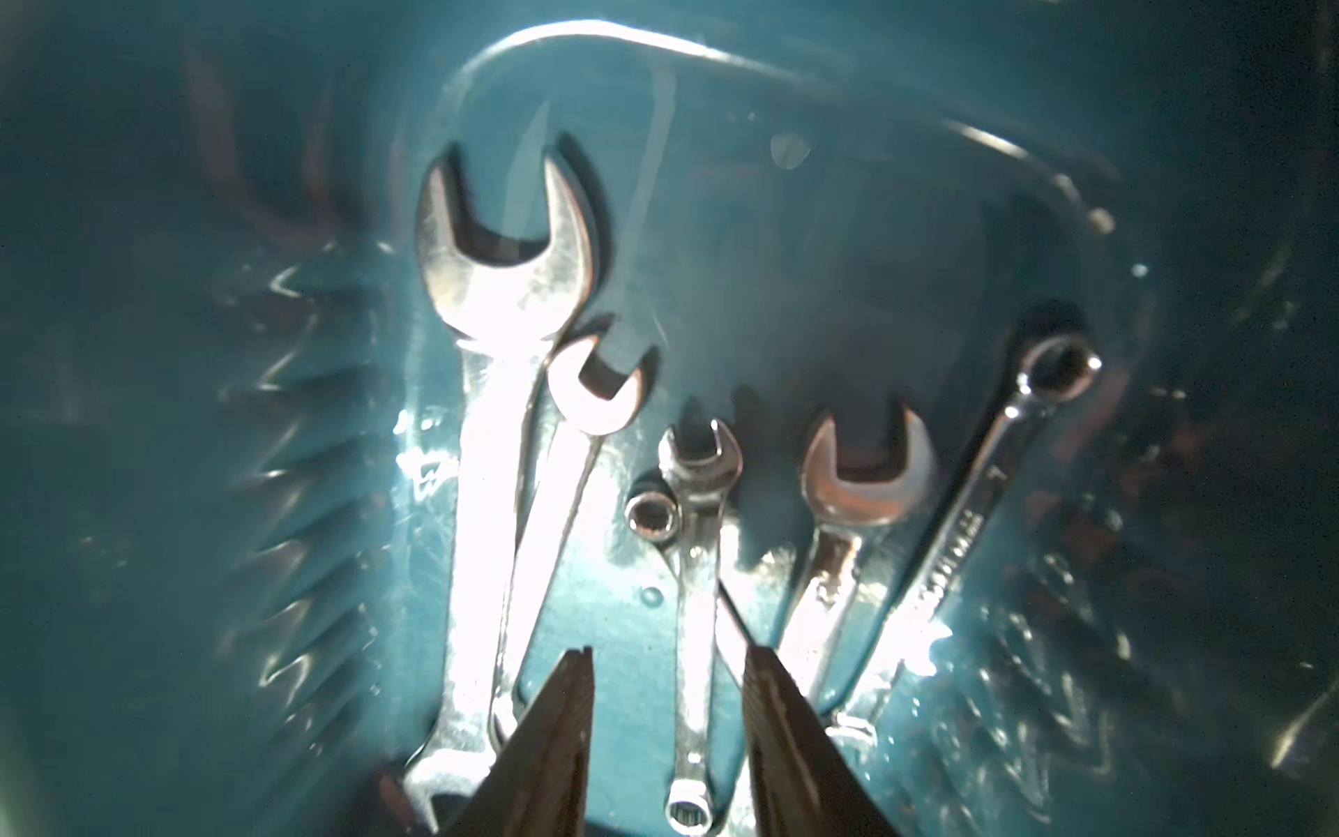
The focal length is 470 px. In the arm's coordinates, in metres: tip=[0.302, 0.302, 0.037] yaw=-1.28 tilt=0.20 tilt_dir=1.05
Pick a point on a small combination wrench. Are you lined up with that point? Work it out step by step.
Small combination wrench: at (1057, 367)
Spot straight below the gripper: (677, 607)
Gap right in the image ≈ 0.069 m
Gap up in the image ≈ 0.060 m
Image right, in the arm's axes = (cos(yaw), sin(yaw)) = (cos(-1.28), sin(-1.28)) = (0.287, -0.958)
Image up, in the arm's axes = (-sin(yaw), cos(yaw)) = (0.958, 0.287)
Move = gap right * image right + gap up * image up = 0.069 * (0.287, -0.958) + 0.060 * (0.958, 0.287) = (0.077, -0.049) m
New position = tip + move = (0.302, 0.302) + (0.077, -0.049) = (0.379, 0.253) m
Length of the move = sqrt(0.077^2 + (-0.049)^2) = 0.091 m
Lined up (within 0.02 m)? 0.091 >= 0.02, so no
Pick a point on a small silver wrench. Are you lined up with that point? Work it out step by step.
Small silver wrench: at (597, 416)
Spot straight below the gripper: (677, 607)
Gap right in the image ≈ -0.018 m
Gap up in the image ≈ 0.046 m
Image right, in the arm's axes = (cos(yaw), sin(yaw)) = (cos(-1.28), sin(-1.28)) = (0.287, -0.958)
Image up, in the arm's axes = (-sin(yaw), cos(yaw)) = (0.958, 0.287)
Move = gap right * image right + gap up * image up = -0.018 * (0.287, -0.958) + 0.046 * (0.958, 0.287) = (0.039, 0.030) m
New position = tip + move = (0.302, 0.302) + (0.039, 0.030) = (0.341, 0.332) m
Length of the move = sqrt(0.039^2 + 0.030^2) = 0.049 m
Lined up (within 0.02 m)? 0.049 >= 0.02, so no
